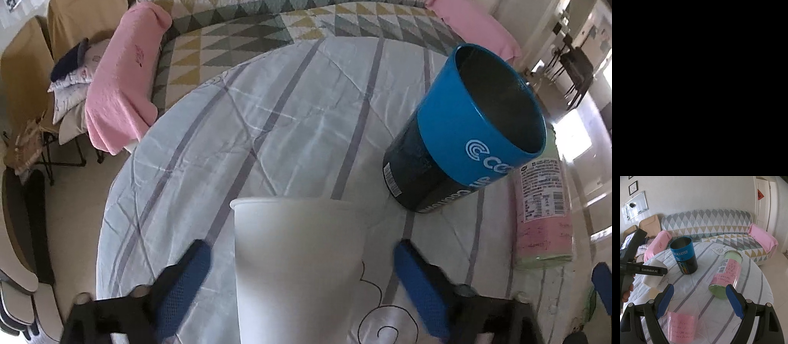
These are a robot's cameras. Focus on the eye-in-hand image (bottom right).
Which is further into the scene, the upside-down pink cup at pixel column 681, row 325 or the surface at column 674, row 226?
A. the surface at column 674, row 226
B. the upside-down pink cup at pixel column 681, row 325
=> A
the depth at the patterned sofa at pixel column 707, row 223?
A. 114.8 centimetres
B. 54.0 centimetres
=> A
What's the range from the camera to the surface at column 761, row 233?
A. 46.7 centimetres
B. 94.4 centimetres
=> B
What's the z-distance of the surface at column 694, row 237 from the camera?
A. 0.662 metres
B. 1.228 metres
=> B
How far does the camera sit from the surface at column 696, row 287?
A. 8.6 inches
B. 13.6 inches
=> A
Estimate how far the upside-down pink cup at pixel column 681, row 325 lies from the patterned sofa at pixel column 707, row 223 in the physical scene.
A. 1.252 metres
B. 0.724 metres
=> A
